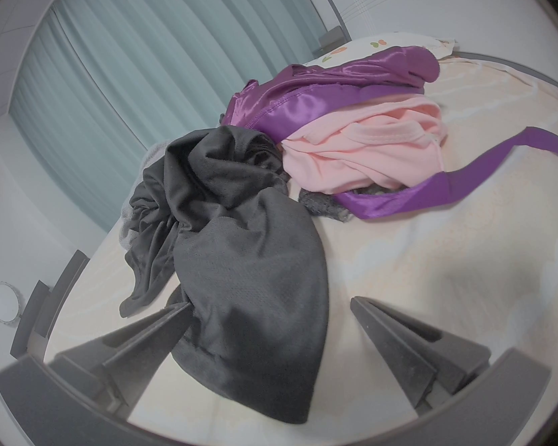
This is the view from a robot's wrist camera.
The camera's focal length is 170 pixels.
**Tell me the distance from the viewpoint to pixel [278, 68].**
Around 97.9 cm.

**the depth at pixel [355, 80]?**
Around 12.3 cm.

**With pixel [254, 280] as zero, what's the depth of pixel [300, 87]?**
Around 4.3 cm.

